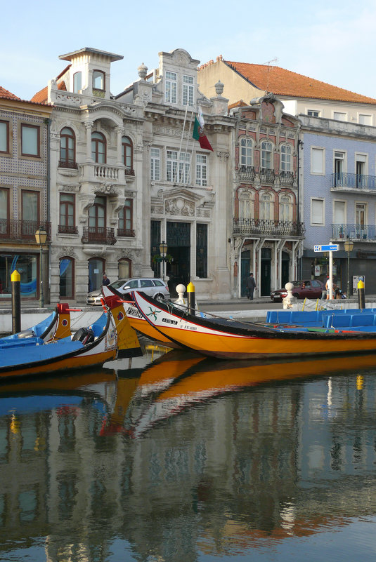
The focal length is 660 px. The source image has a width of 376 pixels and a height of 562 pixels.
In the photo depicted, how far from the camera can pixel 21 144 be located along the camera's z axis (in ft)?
115

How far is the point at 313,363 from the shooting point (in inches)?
756

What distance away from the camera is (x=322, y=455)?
9.53 m

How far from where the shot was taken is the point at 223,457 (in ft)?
30.8

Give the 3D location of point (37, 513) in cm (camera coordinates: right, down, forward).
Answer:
(-165, 256, 727)

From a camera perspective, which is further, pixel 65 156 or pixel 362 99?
pixel 362 99

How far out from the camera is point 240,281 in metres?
43.7

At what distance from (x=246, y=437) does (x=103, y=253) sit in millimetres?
27495

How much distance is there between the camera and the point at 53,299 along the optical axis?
3512 cm

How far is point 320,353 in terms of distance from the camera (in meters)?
20.0

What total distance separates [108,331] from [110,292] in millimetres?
1378

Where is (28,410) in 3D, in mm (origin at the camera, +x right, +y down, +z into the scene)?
(-3010, 2453, 12516)

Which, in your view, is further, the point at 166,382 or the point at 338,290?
the point at 338,290

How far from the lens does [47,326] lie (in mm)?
17422

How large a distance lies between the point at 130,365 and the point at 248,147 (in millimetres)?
29064

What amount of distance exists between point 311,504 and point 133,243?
31.8 m

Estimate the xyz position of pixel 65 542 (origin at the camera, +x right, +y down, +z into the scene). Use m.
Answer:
(-1.22, 2.58, 6.56)

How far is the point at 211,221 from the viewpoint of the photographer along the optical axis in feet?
141

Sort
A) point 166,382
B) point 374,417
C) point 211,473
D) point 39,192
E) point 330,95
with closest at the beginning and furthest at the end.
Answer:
point 211,473
point 374,417
point 166,382
point 39,192
point 330,95

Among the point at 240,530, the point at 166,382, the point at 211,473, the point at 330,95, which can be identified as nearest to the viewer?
the point at 240,530

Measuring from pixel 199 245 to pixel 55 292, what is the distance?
11066 mm

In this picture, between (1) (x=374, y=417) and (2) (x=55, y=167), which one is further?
(2) (x=55, y=167)

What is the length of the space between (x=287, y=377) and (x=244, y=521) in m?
9.93
